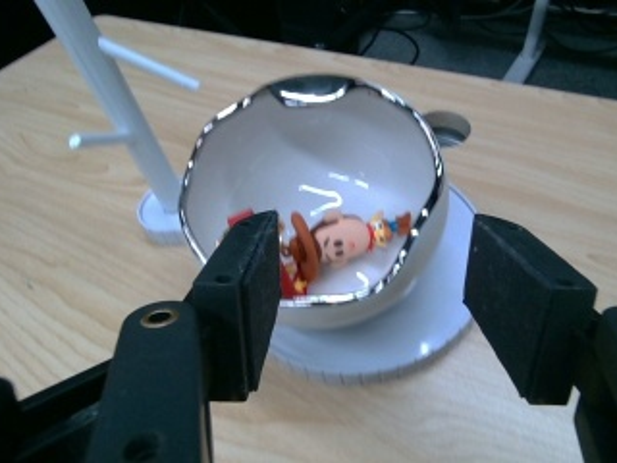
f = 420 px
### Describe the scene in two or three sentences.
A white bowl with a shiny silver rim sits on a pale plate on a light wooden table, with small colourful toy figures inside, one wearing a brown hat. A white stand with pegs is to the left. Black gripper fingers are in the foreground.

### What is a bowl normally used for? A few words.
Holding or serving food

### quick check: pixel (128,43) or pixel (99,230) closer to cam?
pixel (99,230)

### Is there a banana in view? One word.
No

